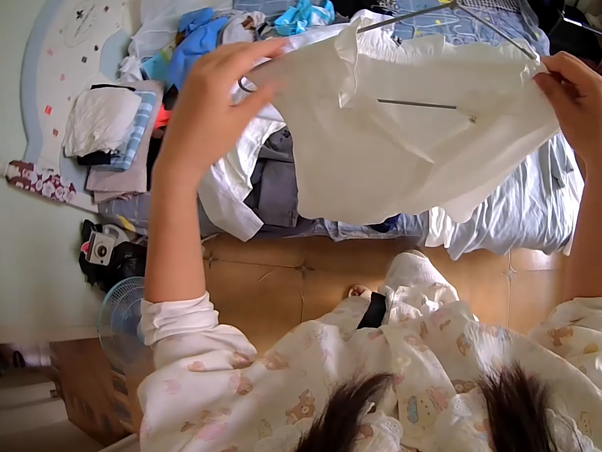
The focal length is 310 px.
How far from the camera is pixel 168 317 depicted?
319 mm

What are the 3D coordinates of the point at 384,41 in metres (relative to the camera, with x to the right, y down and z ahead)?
(0.070, -0.166, 0.234)

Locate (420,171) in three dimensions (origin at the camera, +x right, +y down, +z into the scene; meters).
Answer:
(0.171, -0.077, 0.410)

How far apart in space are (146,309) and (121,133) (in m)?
0.97

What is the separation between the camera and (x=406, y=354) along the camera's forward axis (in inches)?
10.69

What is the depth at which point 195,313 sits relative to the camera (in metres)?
0.34

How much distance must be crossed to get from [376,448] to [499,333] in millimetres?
202

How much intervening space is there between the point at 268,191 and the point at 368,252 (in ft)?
2.22

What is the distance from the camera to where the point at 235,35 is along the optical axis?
41.45 inches

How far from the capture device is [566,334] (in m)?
0.22

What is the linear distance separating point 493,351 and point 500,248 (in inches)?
33.09

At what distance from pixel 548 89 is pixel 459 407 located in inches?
11.19

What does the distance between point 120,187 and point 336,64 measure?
3.927ft

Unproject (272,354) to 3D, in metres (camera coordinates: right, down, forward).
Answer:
(-0.038, 0.154, 0.348)

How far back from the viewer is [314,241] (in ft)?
4.82

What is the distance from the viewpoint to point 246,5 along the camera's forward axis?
1238 millimetres

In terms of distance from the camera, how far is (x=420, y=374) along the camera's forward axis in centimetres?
23.7

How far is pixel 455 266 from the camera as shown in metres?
1.28
